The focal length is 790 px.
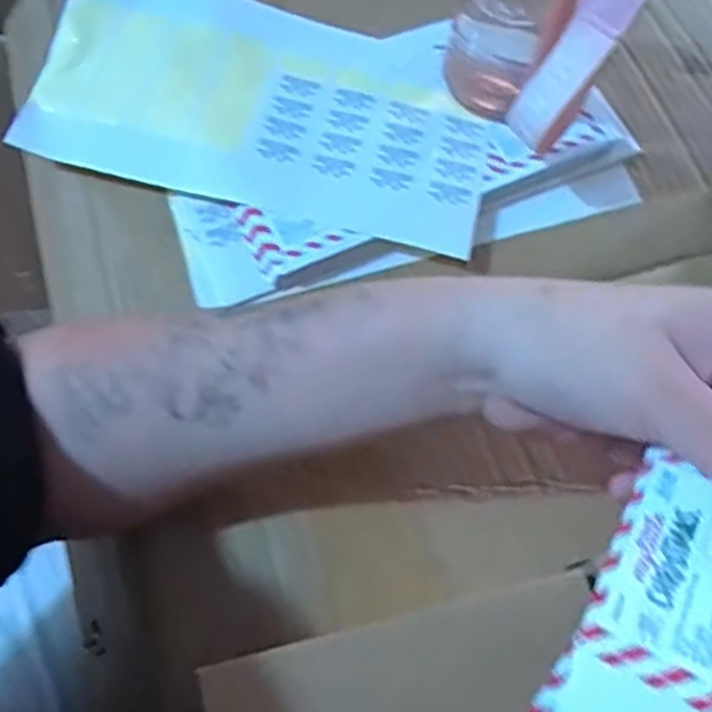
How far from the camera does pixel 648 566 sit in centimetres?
24.9

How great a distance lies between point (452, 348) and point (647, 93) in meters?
0.304

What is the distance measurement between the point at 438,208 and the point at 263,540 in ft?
0.644

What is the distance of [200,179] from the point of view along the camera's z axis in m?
0.431

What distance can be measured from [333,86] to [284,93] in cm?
3.1

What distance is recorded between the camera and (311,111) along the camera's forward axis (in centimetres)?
44.6

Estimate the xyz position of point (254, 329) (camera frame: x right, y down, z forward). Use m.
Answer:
(-0.041, -0.011, 0.316)

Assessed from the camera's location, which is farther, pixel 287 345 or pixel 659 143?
pixel 659 143

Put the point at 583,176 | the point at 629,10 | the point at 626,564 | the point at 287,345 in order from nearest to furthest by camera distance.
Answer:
the point at 626,564, the point at 287,345, the point at 629,10, the point at 583,176

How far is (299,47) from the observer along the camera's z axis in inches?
17.78

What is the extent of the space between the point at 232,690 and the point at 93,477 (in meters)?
0.099

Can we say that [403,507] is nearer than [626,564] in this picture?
No

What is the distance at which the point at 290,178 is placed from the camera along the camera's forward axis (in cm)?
43.1

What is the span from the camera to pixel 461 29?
431 millimetres

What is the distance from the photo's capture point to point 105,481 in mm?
330

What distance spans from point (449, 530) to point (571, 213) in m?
0.196

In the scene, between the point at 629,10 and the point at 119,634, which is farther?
the point at 119,634

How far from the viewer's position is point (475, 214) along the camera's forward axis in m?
0.432

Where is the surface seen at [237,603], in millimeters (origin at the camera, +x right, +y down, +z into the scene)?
(-55, 113, 373)

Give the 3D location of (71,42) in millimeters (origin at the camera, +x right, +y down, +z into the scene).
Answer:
(-171, -188, 449)

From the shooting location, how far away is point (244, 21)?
17.46 inches

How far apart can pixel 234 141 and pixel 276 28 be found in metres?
0.078

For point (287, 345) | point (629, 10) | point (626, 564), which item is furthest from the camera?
point (629, 10)
